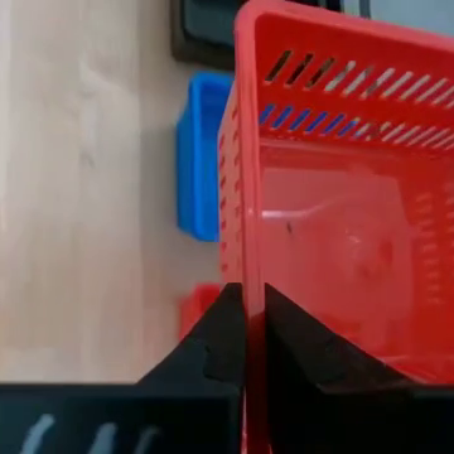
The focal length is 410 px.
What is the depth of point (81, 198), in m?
0.292
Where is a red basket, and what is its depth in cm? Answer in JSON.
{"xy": [413, 162], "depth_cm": 18.9}
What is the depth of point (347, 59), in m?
0.125
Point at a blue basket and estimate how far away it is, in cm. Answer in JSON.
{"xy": [208, 90], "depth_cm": 28.1}
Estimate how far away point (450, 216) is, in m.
0.191
